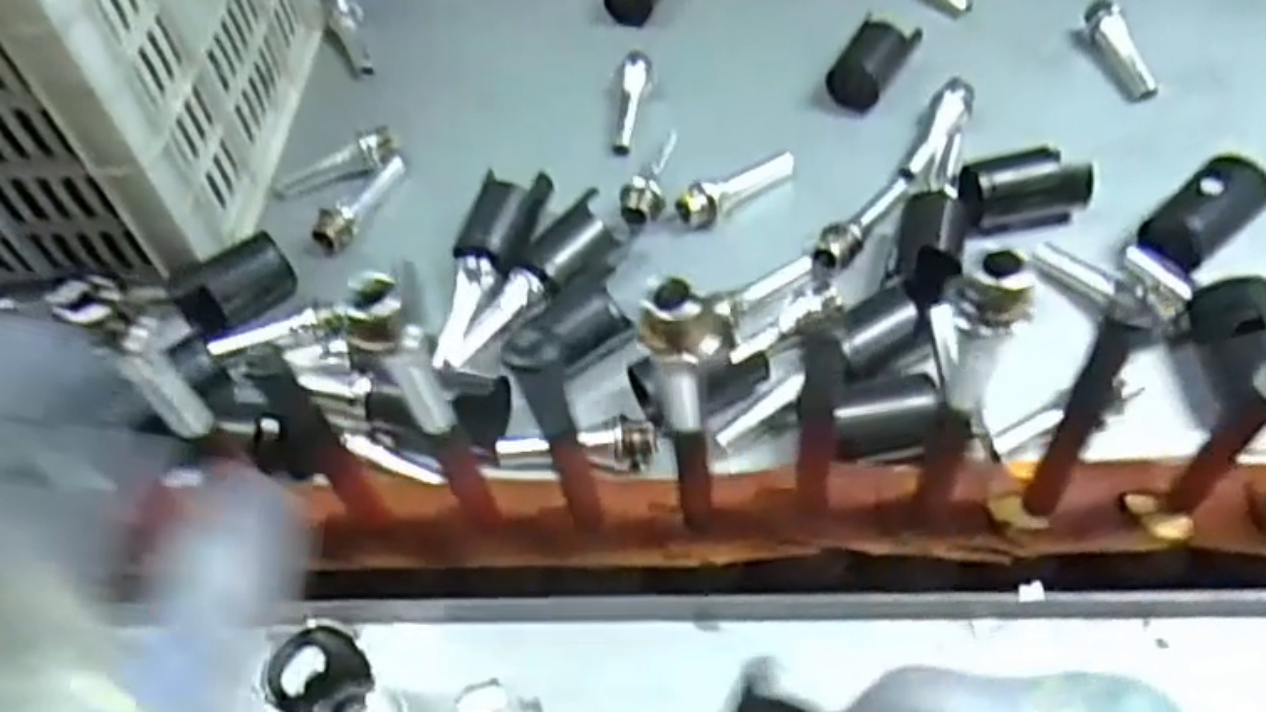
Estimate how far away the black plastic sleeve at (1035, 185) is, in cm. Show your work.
Endpoints: (959, 199), (1096, 176)
Real span ≈ 8.0 cm
Span in the image = √((1096 − 959)² + (199 − 176)²) = 139 px
Focal length ≈ 1000 px
Distance from the camera = focal length × real span / span in the image = 1000 × 8.0 / 139 = 57.6 cm
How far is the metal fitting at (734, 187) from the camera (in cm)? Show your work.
Endpoints: (679, 219), (790, 152)
Real span ≈ 8.1 cm
Span in the image = √((790 − 679)² + (219 − 152)²) = 130 px
Distance from the camera = focal length × real span / span in the image = 1000 × 8.1 / 130 = 62.3 cm
